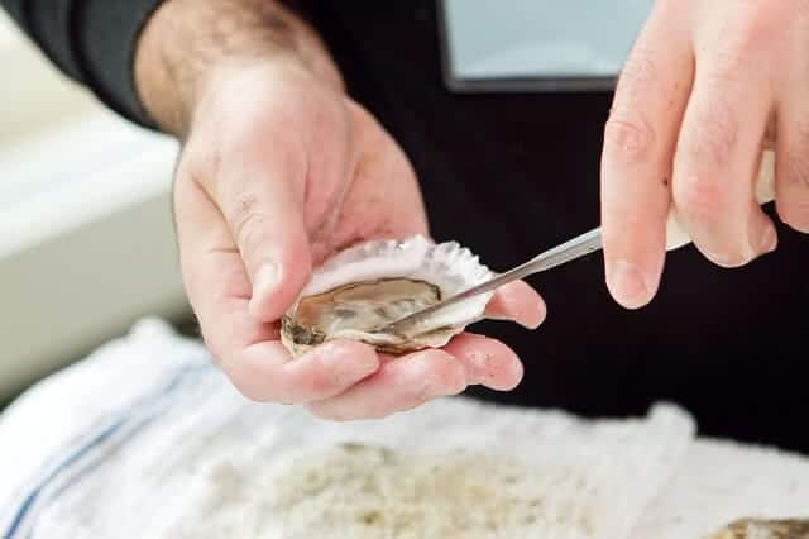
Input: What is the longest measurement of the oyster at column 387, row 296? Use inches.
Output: 3.2 inches
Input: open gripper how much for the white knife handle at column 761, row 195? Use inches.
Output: 1.0 inches
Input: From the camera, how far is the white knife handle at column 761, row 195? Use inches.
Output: 18.8 inches
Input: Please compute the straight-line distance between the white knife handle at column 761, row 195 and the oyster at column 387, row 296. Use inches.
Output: 7.6 inches
